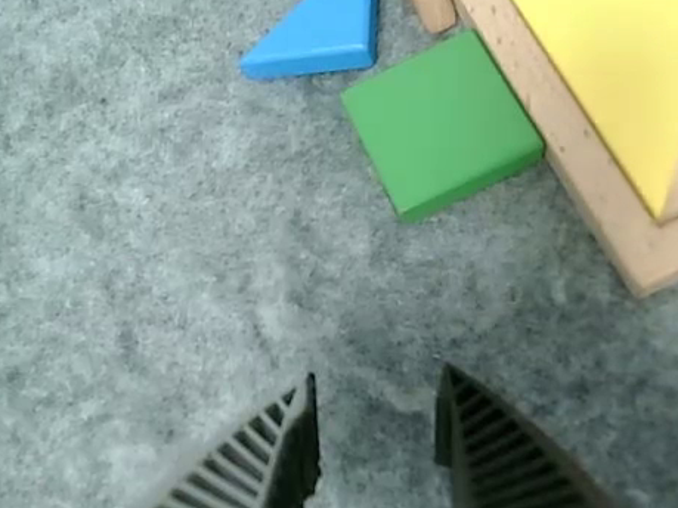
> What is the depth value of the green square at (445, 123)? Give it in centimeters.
14.9 cm
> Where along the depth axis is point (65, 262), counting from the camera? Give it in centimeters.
17.1 cm
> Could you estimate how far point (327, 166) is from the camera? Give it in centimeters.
16.2 cm
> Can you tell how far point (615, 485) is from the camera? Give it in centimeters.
12.8 cm
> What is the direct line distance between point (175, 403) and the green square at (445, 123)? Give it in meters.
0.089 m
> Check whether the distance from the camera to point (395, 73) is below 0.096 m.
No
